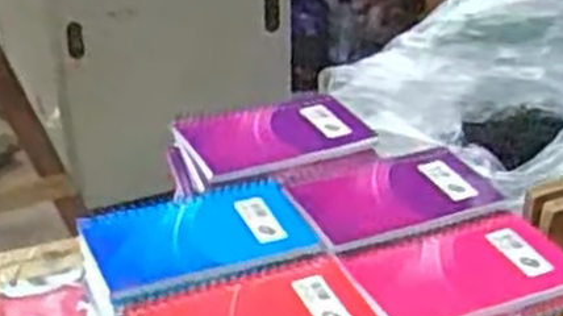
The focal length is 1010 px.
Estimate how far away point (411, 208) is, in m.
0.678
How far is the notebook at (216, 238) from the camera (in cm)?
63.4
